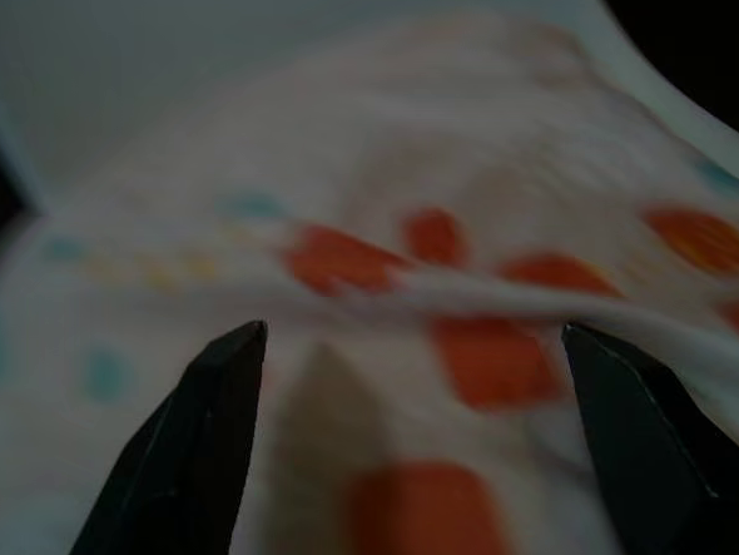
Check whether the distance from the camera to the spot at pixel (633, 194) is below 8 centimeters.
no
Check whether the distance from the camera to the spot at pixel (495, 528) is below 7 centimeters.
no
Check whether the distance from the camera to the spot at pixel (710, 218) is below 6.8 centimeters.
no
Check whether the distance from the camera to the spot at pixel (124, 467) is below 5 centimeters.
no
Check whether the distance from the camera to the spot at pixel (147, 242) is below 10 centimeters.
no
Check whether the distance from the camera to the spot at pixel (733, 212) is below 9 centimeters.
no
